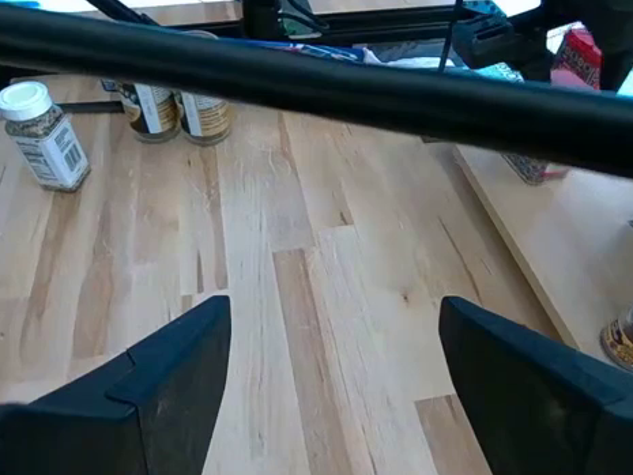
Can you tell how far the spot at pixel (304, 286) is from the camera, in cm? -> 40.2
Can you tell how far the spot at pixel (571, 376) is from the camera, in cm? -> 6.7
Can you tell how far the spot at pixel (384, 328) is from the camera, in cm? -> 37.9
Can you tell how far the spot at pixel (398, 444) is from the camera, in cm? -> 32.1
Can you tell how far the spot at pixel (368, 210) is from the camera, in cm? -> 46.3
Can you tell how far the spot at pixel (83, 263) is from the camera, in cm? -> 40.6
